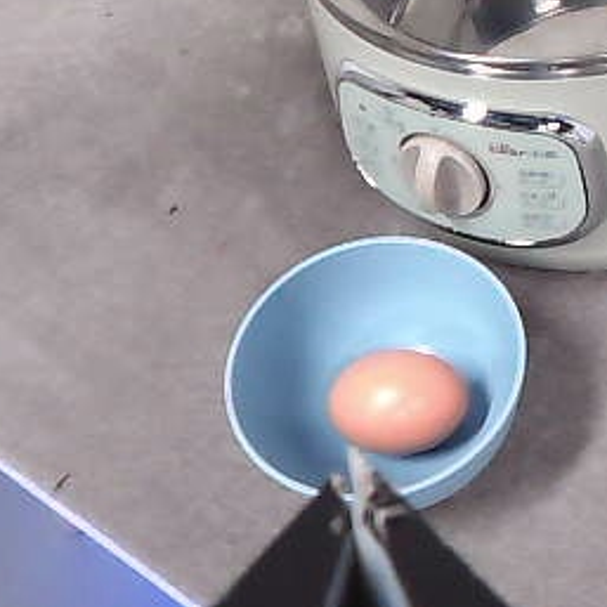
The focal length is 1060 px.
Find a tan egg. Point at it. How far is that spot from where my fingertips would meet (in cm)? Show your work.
Where the fingertips would meet: at (358, 504), depth: about 13.4 cm
Tan egg: at (400, 402), depth: about 42.1 cm
Ahead = object depth - fingertip depth = 42.1 - 13.4 = 28.7 cm
Right of the fingertips: about 1.6 cm
Down from the fingertips: about 1.5 cm
Distance = sqrt(ahead^2 + right^2 + down^2) = sqrt(28.7^2 + 1.6^2 + 1.5^2) = 28.8 cm
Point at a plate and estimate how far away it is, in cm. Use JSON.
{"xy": [294, 374], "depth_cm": 45.0}
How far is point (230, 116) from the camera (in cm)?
58.9
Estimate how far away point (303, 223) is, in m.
0.534
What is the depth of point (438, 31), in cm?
52.4
